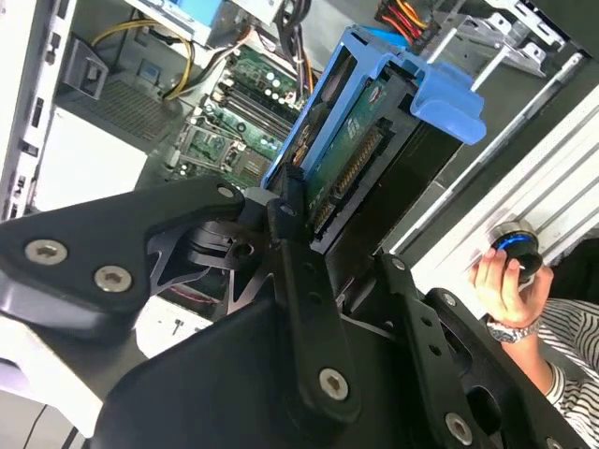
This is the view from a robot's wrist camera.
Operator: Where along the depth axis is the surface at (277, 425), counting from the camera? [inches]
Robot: Roughly 2.4 inches
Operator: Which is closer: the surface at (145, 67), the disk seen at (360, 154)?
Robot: The disk seen at (360, 154)
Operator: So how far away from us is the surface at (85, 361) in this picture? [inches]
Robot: Roughly 2.4 inches
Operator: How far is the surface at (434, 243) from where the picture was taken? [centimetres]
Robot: Roughly 33.4 centimetres
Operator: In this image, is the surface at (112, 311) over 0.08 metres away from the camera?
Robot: No
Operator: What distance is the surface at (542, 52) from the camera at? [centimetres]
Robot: Roughly 26.4 centimetres
